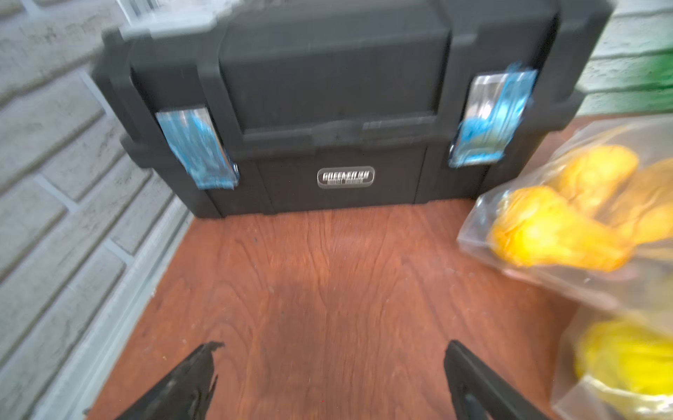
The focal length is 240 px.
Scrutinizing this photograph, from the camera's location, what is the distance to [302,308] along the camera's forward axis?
0.225m

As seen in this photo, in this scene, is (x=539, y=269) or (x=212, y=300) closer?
(x=539, y=269)

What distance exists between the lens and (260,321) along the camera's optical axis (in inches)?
8.75

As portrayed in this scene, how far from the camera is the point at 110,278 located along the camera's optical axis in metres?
0.281

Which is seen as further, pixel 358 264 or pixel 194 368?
pixel 358 264

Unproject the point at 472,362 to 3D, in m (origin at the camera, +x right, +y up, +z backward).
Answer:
(0.046, -0.045, -0.077)

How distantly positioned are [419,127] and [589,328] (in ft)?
0.603

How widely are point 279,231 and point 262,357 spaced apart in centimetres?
12.9

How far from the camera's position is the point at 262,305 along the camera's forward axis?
0.232 m

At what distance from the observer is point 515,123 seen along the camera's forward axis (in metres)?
0.194

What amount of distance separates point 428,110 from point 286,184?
0.152 m

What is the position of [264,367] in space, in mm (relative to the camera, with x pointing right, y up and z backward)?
(-56, -118, -197)

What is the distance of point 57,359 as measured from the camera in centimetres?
23.1

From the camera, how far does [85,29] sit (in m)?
0.254

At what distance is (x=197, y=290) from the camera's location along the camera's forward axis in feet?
0.831

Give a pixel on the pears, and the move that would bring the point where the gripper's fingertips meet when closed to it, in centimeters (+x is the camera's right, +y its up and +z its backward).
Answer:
[545, 233], offset (17.1, 3.7, -9.3)

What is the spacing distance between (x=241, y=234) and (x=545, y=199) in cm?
30.9

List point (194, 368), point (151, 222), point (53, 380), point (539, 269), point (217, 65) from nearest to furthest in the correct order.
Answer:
point (194, 368) → point (217, 65) → point (539, 269) → point (53, 380) → point (151, 222)
